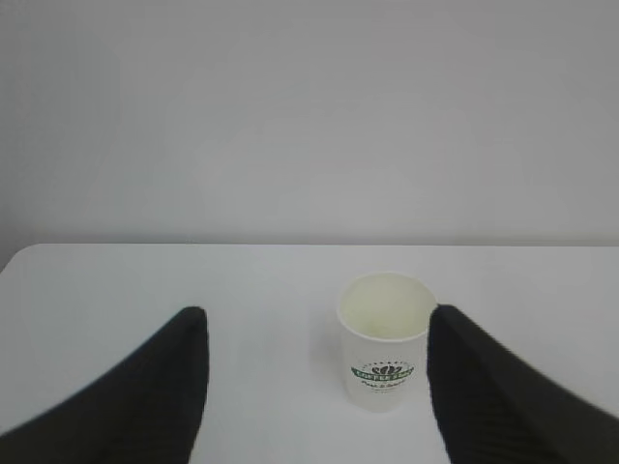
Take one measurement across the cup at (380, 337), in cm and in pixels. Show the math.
Physical span ~ 13.1 cm
Opposite edges: (367, 409), (393, 273)
Span in the image = sqrt((393 - 367)**2 + (409 - 273)**2) = 138 px
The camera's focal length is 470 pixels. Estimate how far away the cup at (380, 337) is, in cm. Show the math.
Distance from the camera = focal length * physical span / span in the image = 470 * 13.1 / 138 = 44.6 cm
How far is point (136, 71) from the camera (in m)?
0.541
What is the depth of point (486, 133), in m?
0.594
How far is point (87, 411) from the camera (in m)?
0.074
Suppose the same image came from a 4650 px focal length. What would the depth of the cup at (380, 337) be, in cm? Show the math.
Distance from the camera = focal length * physical span / span in the image = 4650 * 13.1 / 138 = 441.4 cm
